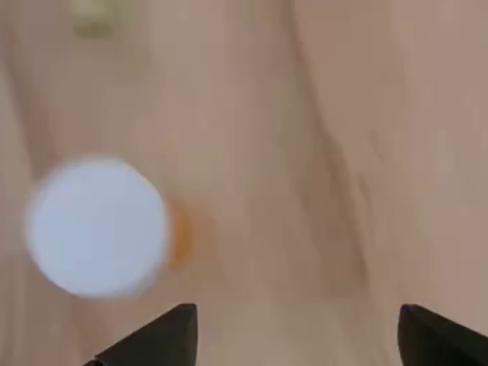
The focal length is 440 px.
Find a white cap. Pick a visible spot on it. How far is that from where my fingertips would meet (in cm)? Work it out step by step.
Where the fingertips would meet: pixel (304, 320), depth ≈ 10.9 cm
White cap: pixel (98, 218), depth ≈ 14.0 cm
Ahead = object depth - fingertip depth = 14.0 - 10.9 = 3.1 cm
Right of the fingertips ≈ -6.3 cm
Down from the fingertips ≈ -2.7 cm
Total distance = sqrt(ahead^2 + right^2 + down^2) = sqrt(3.1^2 + (-6.3)^2 + (-2.7)^2) = 7.5 cm
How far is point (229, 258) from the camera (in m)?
0.20
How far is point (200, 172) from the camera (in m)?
0.21
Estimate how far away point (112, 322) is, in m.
0.21
